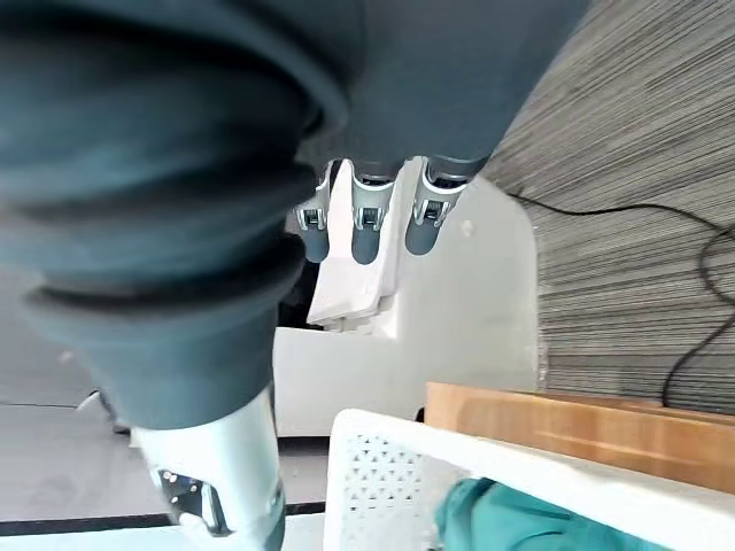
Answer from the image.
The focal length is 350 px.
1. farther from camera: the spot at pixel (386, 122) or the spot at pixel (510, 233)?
The spot at pixel (510, 233) is the farther one.
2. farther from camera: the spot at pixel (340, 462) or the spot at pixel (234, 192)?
The spot at pixel (340, 462) is the farther one.
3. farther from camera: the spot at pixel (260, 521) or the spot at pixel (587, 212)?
The spot at pixel (587, 212) is the farther one.
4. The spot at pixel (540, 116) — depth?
I'd estimate 79.0 cm.
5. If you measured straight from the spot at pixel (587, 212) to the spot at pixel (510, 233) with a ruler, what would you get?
Roughly 13.8 cm in a straight line.
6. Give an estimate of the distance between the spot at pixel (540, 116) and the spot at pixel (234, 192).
The distance is about 93.6 cm.
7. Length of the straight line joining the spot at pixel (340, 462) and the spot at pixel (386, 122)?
25.5 cm
